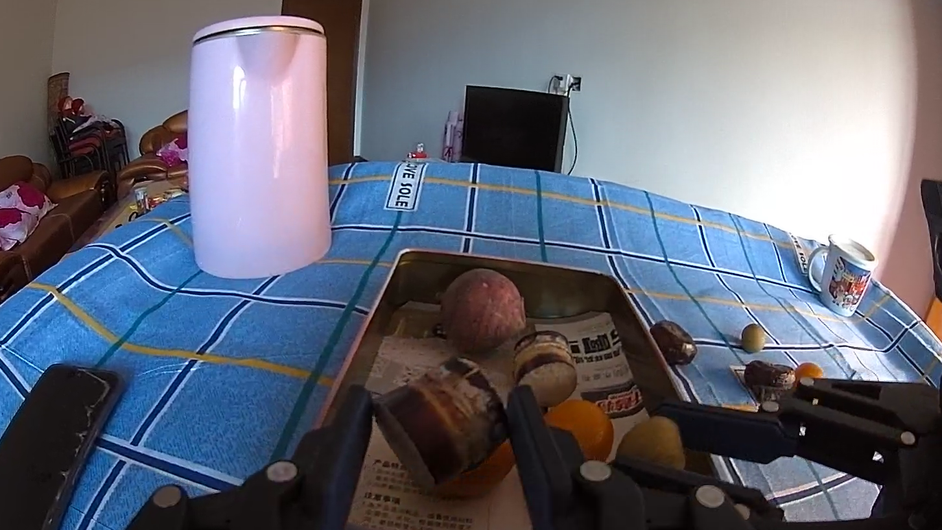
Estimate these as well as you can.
Q: Is the tall pink kettle lost if only the right half of the frame is kept?
A: Yes.
Q: Looking at the front of a transparency of this image, is the tall pink kettle on the right or left of the reddish-purple round fruit at (483, 307)?
A: Left.
Q: To crop the dark brown roll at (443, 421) out of the photo while keeping the reddish-purple round fruit at (483, 307), which edge should you trim from: top or bottom?
A: Bottom.
Q: If both were the same real size, which would look bigger in the photo: the dark brown roll or the tall pink kettle?
A: The dark brown roll.
Q: For an observer way out past the dark brown roll and the tall pink kettle, facing the camera, which would be the background object, the tall pink kettle or the dark brown roll?
A: The dark brown roll.
